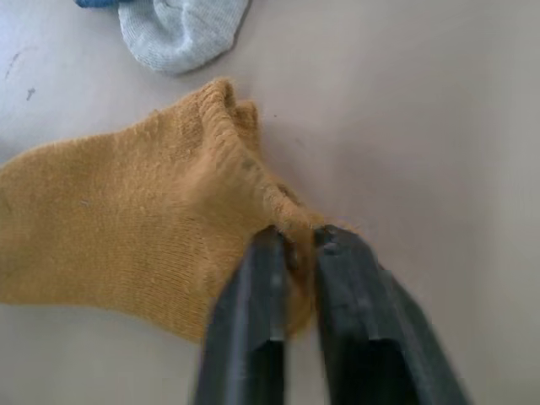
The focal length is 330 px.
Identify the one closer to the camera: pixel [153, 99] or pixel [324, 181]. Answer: pixel [324, 181]
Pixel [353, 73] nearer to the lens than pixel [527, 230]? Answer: nope
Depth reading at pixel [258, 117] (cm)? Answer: about 14.3 cm
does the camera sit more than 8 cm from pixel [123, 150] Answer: yep
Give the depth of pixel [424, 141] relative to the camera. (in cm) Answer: about 11.6 cm
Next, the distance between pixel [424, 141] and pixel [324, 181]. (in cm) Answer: about 3.8 cm
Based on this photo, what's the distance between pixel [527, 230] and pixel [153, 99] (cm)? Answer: about 16.6 cm
